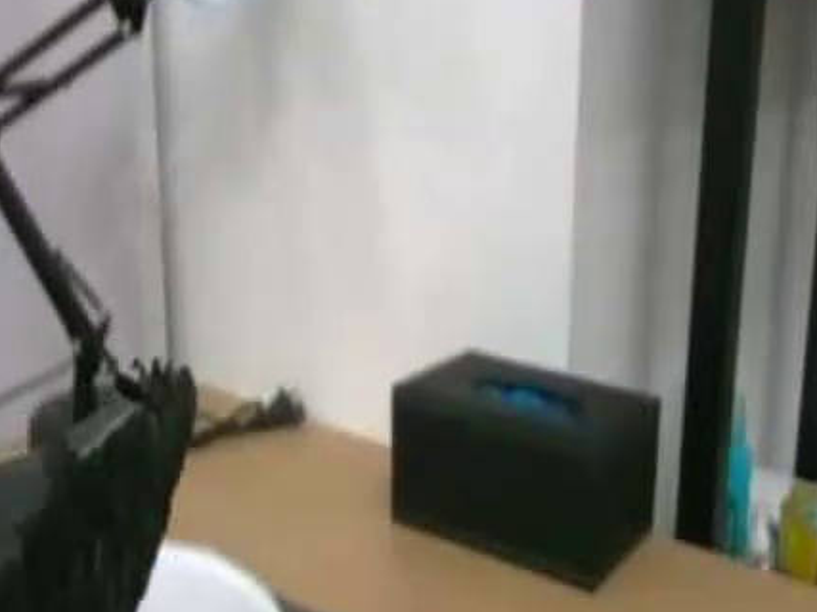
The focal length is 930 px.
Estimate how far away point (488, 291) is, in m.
0.886
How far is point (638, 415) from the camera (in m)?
0.772
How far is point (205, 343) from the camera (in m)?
1.089
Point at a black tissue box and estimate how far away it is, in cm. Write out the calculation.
Pixel: (523, 465)
Opposite edges: (392, 434), (651, 501)
Apparent size = √((651 − 392)² + (501 − 434)²) = 268 px
Physical size ≈ 22.6 cm
Distance from the camera = focal length × physical size ÷ apparent size = 930 × 22.6 ÷ 268 = 78.4 cm
